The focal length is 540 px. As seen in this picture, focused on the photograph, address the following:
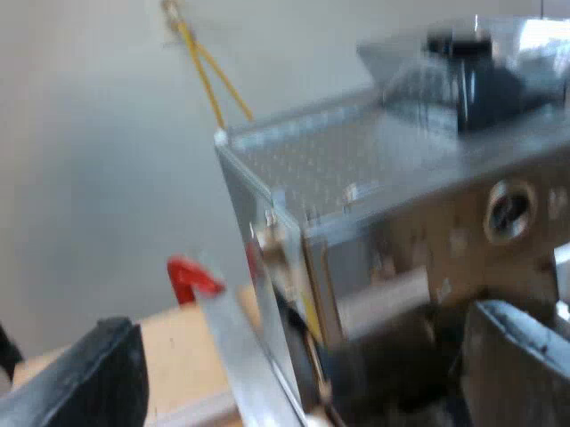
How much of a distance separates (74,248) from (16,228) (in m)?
0.12

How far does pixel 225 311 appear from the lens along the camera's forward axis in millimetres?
736

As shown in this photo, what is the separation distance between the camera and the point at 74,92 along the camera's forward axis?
1.08m

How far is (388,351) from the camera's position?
1.825 feet

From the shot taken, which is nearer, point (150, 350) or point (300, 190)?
point (300, 190)

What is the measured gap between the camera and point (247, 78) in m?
1.20

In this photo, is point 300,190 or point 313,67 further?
point 313,67

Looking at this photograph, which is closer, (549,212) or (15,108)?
(549,212)

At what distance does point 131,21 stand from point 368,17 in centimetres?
52.5

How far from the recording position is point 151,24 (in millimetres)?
1079

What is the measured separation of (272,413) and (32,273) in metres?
0.81

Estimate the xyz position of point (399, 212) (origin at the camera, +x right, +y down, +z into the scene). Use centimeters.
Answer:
(7.1, -1.0, 35.7)

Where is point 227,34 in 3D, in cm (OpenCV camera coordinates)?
(-13.6, -40.8, 114.6)

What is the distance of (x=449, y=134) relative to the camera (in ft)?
1.54

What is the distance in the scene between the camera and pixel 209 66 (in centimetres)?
115.2

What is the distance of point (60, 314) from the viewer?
1.22 meters

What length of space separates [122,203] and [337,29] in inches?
24.40

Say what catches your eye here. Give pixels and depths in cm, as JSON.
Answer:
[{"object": "espresso machine", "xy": [356, 178], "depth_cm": 41.2}]
